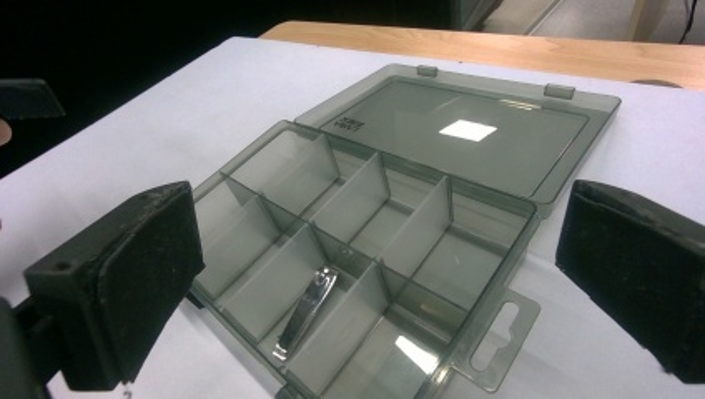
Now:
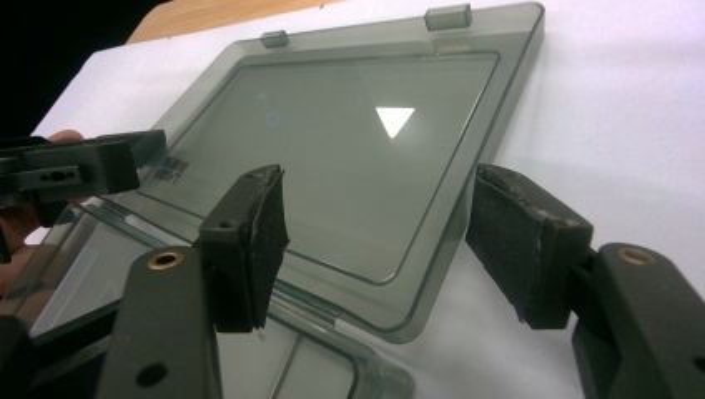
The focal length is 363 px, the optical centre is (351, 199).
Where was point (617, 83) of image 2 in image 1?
[655, 148]
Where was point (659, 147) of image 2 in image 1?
[672, 180]
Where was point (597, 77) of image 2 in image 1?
[644, 143]
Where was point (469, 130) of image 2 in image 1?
[564, 151]
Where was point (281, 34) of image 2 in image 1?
[434, 69]
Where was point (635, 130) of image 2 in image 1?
[661, 170]
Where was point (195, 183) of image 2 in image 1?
[357, 139]
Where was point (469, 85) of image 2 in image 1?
[566, 130]
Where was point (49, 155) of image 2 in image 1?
moved
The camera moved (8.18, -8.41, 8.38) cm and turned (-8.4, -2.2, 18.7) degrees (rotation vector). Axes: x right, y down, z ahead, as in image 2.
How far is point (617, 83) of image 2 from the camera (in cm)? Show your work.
In image 1: (655, 148)
Lens distortion: small
With the camera's turn undone = (655, 148) rotated by (8.4, 2.2, -18.7) degrees = (652, -17)
Disparity in y = -17 - 83 = -100 px
Pixels from centre = -17 - 199 = -216 px
Depth = (focal length · move down - pixels from centre · move ahead) / disparity = (363 · (-8.41) - (-216) · 8.38) / (-100) = (-3052.83 - (-1810.08)) / (-100) = -1242.75 / (-100) = 12.4 cm
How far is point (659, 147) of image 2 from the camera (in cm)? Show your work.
In image 1: (672, 180)
Lens distortion: small
With the camera's turn undone = (672, 180) rotated by (8.4, 2.2, -18.7) degrees = (678, 12)
Disparity in y = 12 - 147 = -135 px
Pixels from centre = 12 - 199 = -187 px
Depth = (focal length · move down - pixels from centre · move ahead) / disparity = (363 · (-8.41) - (-187) · 8.38) / (-135) = (-3052.83 - (-1567.06)) / (-135) = -1485.77 / (-135) = 11.0 cm
